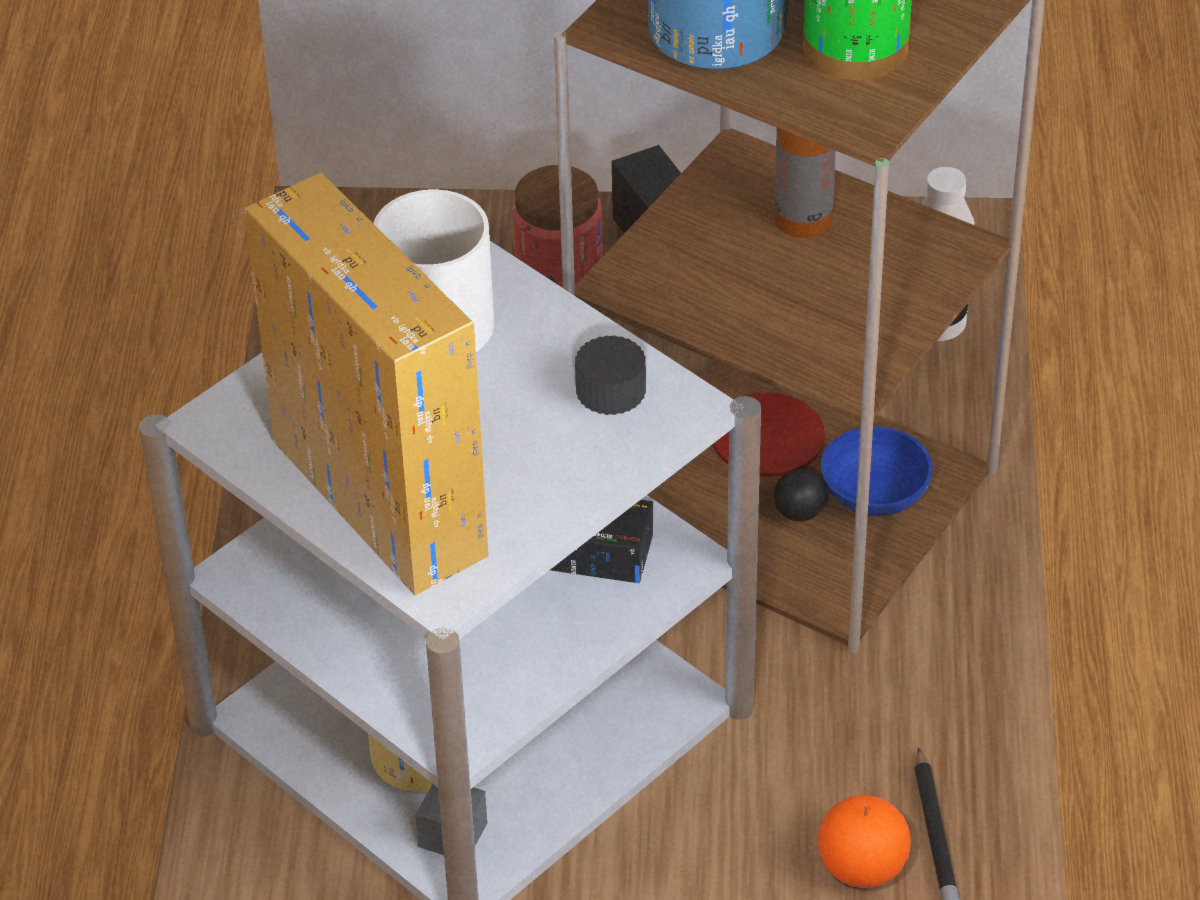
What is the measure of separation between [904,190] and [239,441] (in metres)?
0.90

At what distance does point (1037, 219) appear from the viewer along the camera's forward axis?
383.8 cm

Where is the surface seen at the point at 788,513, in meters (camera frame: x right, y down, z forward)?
(0.142, 0.048, 2.457)

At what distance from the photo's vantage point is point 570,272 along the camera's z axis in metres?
2.30

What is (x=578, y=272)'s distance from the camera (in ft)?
8.57

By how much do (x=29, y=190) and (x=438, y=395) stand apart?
208.8 centimetres

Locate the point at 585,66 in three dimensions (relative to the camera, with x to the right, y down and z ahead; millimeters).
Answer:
(-12, -324, 2755)

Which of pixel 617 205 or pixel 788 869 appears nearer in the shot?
pixel 788 869

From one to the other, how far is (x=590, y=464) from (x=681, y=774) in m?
0.32

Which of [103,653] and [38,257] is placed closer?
[103,653]

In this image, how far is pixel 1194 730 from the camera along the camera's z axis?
3297mm

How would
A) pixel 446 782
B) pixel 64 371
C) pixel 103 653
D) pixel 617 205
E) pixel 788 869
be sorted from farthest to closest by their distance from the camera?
pixel 64 371, pixel 103 653, pixel 617 205, pixel 788 869, pixel 446 782

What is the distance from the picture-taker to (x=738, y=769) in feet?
7.61

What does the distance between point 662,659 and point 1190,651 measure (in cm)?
114.4

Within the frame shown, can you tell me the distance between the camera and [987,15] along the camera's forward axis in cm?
215.8

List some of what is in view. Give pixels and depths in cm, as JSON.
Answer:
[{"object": "ball", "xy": [799, 495], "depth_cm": 244.8}, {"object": "cap", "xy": [610, 375], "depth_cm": 211.9}]

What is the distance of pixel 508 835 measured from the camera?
2.27m

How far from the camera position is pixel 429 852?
2.26m
